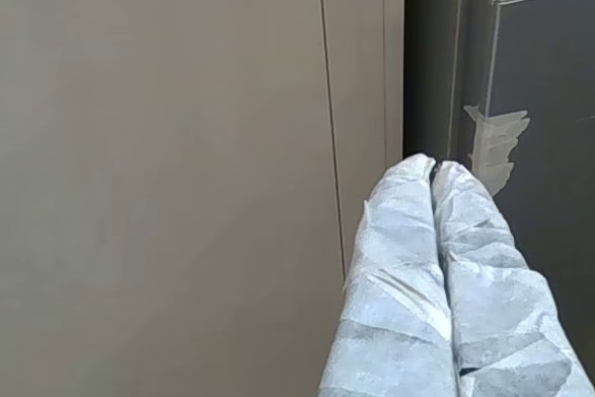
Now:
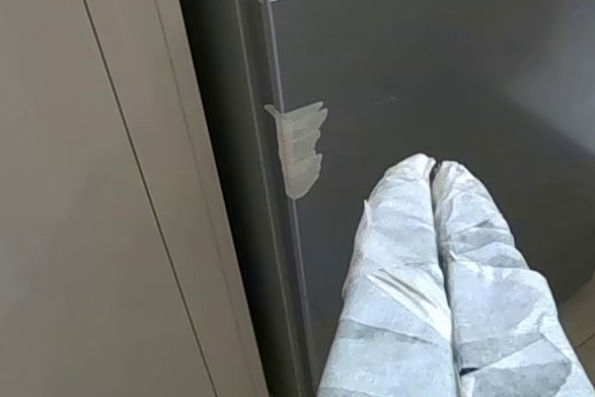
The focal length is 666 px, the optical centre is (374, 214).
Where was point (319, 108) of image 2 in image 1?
[522, 117]
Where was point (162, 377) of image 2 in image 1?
[308, 349]
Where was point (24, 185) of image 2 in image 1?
[232, 148]
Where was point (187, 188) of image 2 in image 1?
[370, 174]
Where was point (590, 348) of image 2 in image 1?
out of view
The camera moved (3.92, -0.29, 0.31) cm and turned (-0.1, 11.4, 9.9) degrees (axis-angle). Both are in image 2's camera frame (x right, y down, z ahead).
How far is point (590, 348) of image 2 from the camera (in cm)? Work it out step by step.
In image 1: out of view, so can't triangulate
Depth ~ 118.8 cm
